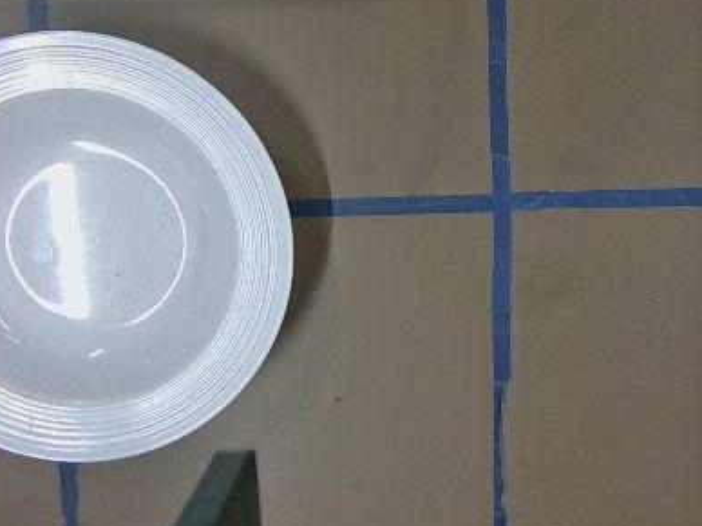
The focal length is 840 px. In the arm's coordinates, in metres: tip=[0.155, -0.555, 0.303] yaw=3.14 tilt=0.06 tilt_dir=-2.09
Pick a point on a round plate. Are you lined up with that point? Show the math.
Round plate: pixel (78, 219)
Where the gripper would land: (456, 242)
Error right in the picture ≈ -0.202 m
Error up in the picture ≈ 0.018 m
Picture right, in the arm's axes = (cos(yaw), sin(yaw)) = (cos(3.14), sin(3.14)) = (-1.000, 0.002)
Picture up, in the arm's axes = (-sin(yaw), cos(yaw)) = (-0.002, -1.000)
Move = error right * picture right + error up * picture up = -0.202 * (-1.000, 0.002) + 0.018 * (-0.002, -1.000) = (0.202, -0.018) m
Target = tip + move = (0.155, -0.555) + (0.202, -0.018) = (0.357, -0.573) m
Distance to move = sqrt(0.202^2 + (-0.018)^2) = 0.203 m
Lined up (within 0.02 m)? 0.203 >= 0.02, so no
